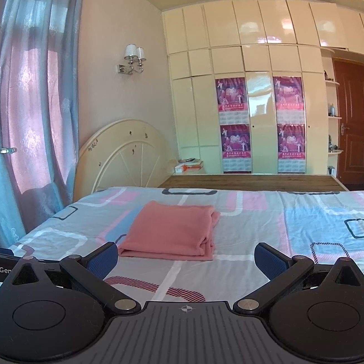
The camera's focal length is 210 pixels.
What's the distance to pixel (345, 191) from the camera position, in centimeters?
The depth is 150.5 cm.
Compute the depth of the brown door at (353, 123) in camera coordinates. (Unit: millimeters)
Approximately 2399 mm.
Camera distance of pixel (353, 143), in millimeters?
The depth is 2491 mm.
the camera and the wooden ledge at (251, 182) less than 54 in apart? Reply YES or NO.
NO
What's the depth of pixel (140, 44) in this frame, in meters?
Somewhere near 1.926 m.
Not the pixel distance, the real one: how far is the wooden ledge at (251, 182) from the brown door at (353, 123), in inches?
It's about 89.4 in.
